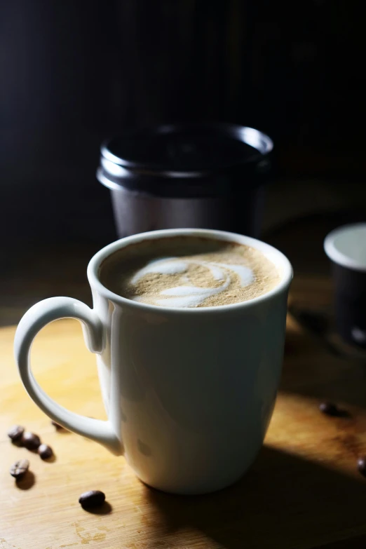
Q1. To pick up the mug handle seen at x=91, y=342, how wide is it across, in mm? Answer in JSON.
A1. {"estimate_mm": 34}

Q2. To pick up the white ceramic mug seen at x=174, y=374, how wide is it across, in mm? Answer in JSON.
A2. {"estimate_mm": 107}

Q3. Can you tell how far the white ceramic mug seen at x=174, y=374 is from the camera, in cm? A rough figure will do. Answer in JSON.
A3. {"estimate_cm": 36}

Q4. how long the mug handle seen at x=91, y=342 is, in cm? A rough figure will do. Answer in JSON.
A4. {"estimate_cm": 7}

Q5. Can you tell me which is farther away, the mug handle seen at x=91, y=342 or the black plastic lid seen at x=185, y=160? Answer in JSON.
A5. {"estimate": "black plastic lid"}

